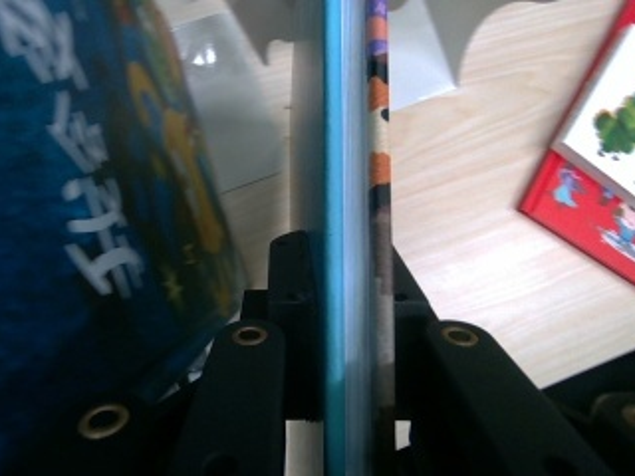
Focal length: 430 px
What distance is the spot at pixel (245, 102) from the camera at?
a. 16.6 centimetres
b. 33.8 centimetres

b.

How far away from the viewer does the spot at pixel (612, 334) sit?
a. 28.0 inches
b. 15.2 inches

b.

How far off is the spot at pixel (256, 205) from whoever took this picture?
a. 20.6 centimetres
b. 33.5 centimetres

b.

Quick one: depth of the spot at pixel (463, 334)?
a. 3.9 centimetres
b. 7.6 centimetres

b.

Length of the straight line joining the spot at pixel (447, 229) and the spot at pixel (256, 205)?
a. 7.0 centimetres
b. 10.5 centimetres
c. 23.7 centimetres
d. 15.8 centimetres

d.

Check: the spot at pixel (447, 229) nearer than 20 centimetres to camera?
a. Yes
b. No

b.

